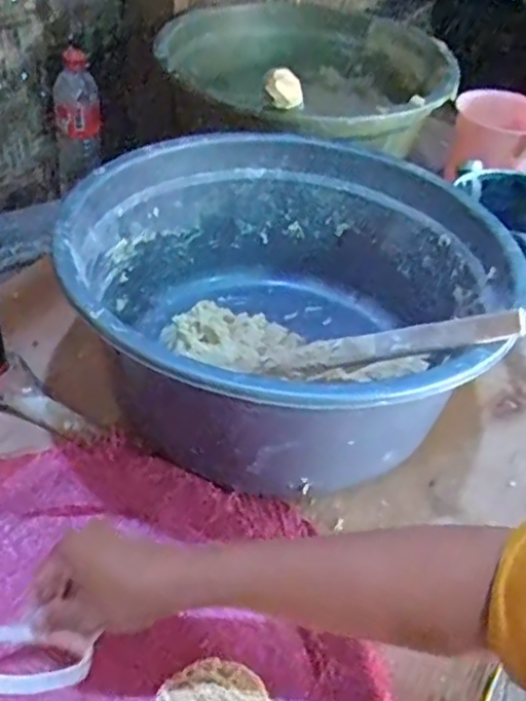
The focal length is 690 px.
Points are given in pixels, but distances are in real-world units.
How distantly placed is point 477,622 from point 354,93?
973 millimetres

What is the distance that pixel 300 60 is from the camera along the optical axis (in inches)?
46.51

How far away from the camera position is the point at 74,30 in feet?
3.505

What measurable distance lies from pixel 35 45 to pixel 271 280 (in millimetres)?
505

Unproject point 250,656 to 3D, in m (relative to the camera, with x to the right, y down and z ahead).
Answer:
(-0.010, 0.228, 0.511)

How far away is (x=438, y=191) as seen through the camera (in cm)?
74.1

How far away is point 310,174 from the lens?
0.810m

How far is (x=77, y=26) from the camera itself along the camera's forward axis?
1.071 m

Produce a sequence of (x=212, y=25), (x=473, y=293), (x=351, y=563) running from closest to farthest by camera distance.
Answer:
(x=351, y=563), (x=473, y=293), (x=212, y=25)

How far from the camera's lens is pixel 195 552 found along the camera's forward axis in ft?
1.483

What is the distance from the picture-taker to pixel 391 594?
0.438 meters

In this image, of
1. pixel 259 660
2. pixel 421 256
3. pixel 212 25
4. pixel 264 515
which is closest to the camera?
pixel 259 660

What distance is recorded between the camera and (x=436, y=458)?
68.2 cm

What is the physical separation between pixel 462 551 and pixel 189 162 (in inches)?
19.98

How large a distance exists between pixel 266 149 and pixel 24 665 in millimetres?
574

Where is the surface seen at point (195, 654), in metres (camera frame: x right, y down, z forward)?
(-0.050, 0.224, 0.506)

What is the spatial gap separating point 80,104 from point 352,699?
2.888 feet

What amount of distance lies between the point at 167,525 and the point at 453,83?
29.26 inches

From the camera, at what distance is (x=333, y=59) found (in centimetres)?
115.1

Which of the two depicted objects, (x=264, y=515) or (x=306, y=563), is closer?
(x=306, y=563)

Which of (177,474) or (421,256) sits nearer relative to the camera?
(177,474)

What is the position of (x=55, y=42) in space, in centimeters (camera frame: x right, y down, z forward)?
(-30.4, -45.1, 102.4)
